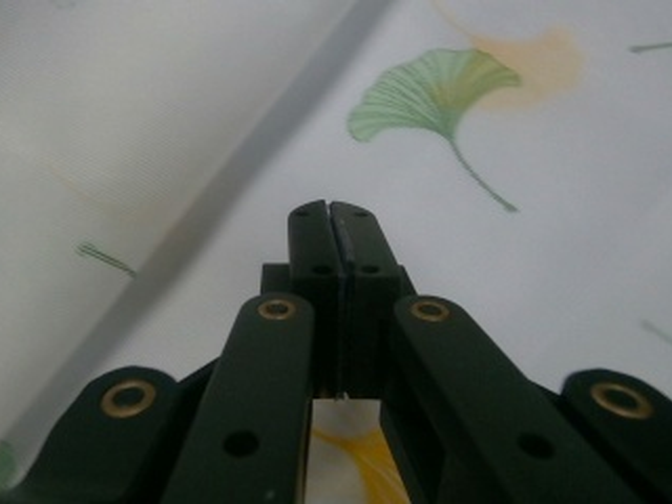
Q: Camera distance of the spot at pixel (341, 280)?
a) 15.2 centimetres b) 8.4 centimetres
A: b
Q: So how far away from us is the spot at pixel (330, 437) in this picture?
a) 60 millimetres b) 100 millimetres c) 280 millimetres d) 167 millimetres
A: b
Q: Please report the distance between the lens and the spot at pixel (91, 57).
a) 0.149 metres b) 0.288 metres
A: a
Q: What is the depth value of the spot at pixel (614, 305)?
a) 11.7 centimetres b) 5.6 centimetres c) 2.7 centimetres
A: a
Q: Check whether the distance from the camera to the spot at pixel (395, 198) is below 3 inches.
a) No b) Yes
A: a
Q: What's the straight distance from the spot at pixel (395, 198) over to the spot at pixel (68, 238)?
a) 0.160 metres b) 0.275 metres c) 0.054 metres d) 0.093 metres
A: d
